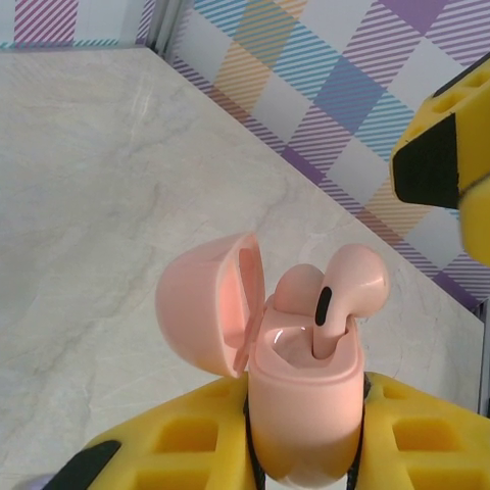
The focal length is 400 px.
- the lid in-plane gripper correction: left 17 mm, up 36 mm
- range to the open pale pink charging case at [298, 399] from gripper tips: 33 mm
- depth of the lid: 63 mm
